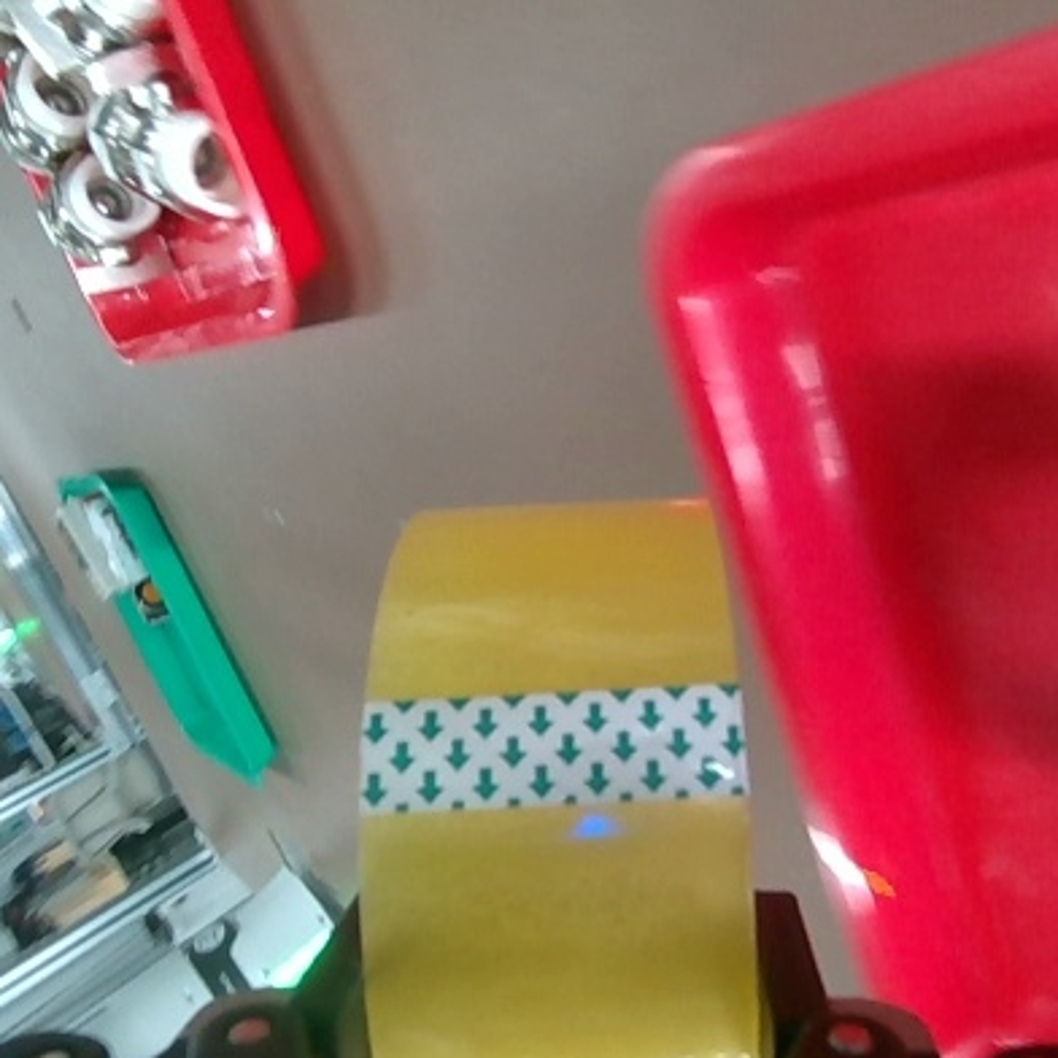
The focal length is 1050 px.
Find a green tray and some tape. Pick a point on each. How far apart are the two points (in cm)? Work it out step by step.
Green tray: at (230, 740), depth ≈ 104.1 cm
Tape: at (554, 808), depth ≈ 13.6 cm
Difference in the image plane ≈ 43.6 cm
Depth difference = 104.1 − 13.6 = 90.5 cm
Straight-line distance = √(difference in the image plane² + depth difference²) = √(43.6² + 90.5²) = 100.5 cm
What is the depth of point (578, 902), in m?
0.134
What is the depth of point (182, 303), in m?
0.619
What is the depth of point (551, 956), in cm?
13.3
